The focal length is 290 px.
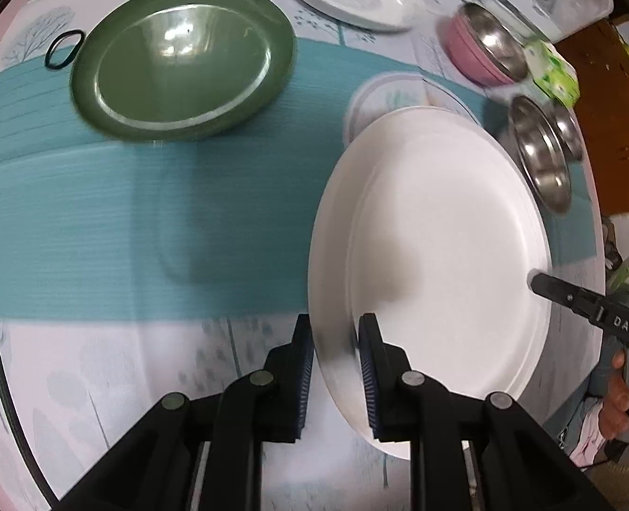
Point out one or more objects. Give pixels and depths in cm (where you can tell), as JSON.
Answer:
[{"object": "teal striped mat", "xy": [98, 224], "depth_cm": 14.6}, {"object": "black ring", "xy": [64, 50]}]

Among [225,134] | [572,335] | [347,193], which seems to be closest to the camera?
[347,193]

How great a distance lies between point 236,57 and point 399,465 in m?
0.37

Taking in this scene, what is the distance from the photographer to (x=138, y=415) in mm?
144

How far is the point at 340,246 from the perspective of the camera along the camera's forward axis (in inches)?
4.63

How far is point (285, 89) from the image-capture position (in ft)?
0.63

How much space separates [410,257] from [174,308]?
0.456 ft

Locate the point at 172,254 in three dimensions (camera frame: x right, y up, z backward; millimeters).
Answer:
(-87, 0, -162)

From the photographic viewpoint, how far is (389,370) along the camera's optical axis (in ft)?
0.25

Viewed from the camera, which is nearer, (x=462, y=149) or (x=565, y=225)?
(x=462, y=149)

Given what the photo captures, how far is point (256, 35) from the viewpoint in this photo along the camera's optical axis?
7.09 inches

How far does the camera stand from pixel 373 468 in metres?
0.20

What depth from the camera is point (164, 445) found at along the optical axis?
49 millimetres

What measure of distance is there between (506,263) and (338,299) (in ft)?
0.46

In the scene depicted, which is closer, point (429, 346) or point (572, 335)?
point (429, 346)

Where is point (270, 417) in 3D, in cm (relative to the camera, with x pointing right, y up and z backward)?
(-1.2, -4.2, -6.6)

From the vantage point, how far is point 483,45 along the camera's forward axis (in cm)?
20.3

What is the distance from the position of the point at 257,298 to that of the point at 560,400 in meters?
0.53
